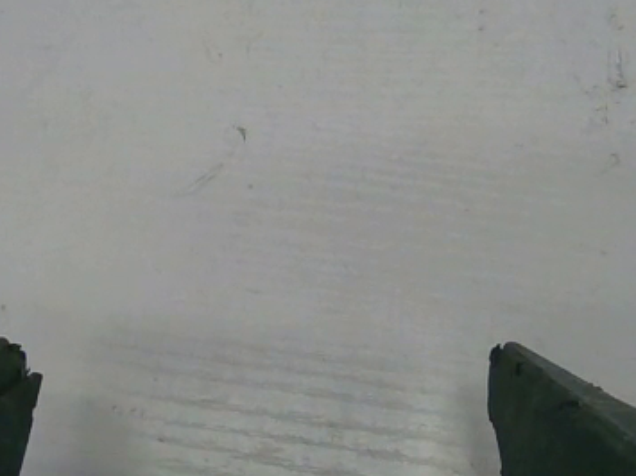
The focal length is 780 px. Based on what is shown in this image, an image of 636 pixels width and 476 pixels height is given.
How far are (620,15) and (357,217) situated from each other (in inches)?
3.57

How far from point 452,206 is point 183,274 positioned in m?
0.068

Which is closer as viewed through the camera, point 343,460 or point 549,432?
point 549,432

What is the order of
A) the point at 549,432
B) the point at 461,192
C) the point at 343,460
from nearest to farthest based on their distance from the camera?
the point at 549,432 → the point at 343,460 → the point at 461,192

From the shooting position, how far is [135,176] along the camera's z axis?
200 millimetres

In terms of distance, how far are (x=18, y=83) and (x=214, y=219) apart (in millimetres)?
71

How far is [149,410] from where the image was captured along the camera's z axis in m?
0.177

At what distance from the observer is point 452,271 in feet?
0.611

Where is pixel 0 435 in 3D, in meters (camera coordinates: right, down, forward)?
(-0.054, 0.034, 0.129)

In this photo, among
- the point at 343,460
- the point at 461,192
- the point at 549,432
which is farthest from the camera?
the point at 461,192

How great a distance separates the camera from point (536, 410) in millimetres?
120

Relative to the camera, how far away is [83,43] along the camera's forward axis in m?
0.217

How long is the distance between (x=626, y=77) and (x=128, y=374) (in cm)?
14.6

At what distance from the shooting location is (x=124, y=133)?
0.205 meters

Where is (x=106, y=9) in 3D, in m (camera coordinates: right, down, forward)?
(-0.061, -0.065, 0.221)

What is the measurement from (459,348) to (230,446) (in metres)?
0.057

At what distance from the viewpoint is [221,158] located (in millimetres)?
201

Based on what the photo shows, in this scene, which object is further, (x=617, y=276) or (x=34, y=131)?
(x=34, y=131)

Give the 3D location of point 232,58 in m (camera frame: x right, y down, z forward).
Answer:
(-0.024, -0.049, 0.212)

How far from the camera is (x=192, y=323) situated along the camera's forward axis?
0.184 meters

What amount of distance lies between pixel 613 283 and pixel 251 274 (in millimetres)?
85

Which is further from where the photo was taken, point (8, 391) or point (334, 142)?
point (334, 142)

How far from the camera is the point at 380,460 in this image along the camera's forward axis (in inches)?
6.71
